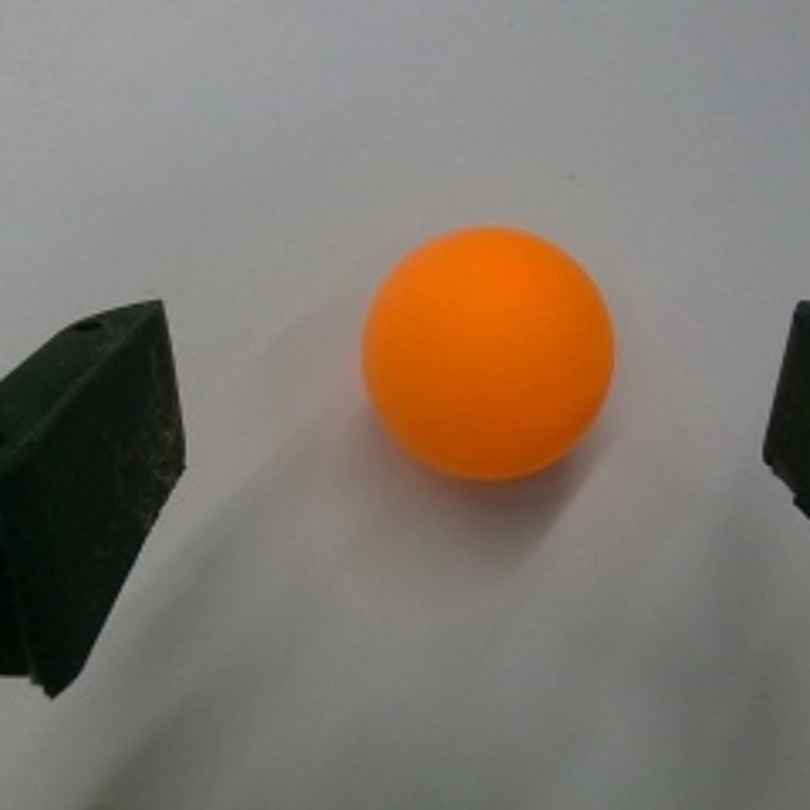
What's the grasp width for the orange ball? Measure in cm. Width-wise, the orange ball comes in at 3.7cm.
